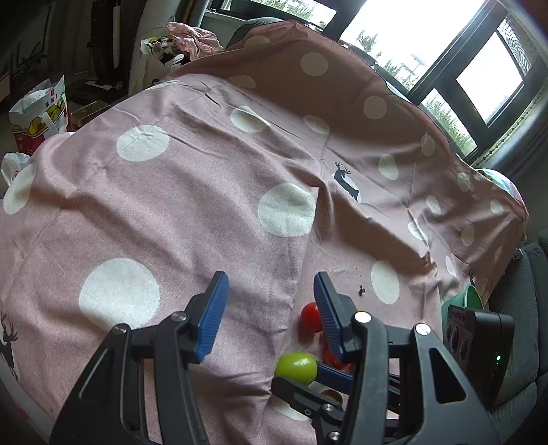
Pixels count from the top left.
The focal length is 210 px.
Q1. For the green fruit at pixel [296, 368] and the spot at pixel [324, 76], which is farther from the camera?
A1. the spot at pixel [324, 76]

